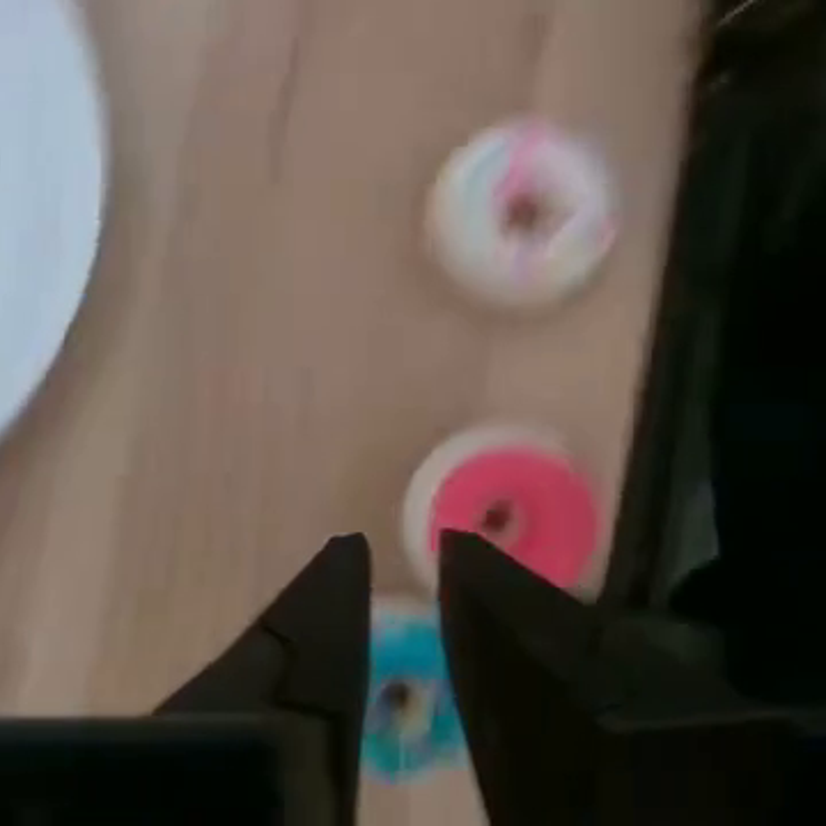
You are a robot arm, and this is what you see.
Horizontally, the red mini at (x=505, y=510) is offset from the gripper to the right.
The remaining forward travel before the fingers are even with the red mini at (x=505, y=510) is 8 cm.
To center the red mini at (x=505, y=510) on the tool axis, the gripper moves 4 cm right and 3 cm down.
